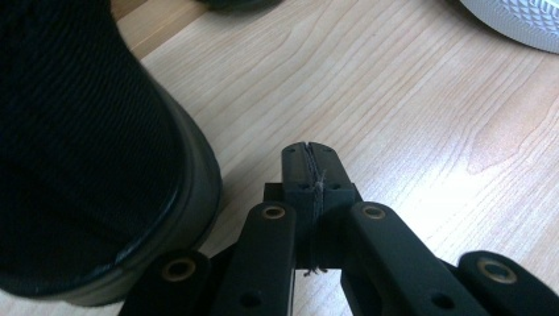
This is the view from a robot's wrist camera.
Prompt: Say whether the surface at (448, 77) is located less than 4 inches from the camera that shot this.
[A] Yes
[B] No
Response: [B]

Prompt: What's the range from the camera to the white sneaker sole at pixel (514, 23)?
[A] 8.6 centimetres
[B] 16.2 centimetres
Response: [B]

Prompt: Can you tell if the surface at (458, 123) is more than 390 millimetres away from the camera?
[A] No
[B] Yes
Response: [A]

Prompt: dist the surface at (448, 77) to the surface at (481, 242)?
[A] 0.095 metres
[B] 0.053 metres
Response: [A]

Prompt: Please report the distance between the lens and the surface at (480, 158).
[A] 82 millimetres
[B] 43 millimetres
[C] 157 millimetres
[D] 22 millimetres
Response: [C]

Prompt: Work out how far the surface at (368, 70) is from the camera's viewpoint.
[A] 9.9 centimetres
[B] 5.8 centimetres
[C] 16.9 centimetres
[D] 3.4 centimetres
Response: [C]

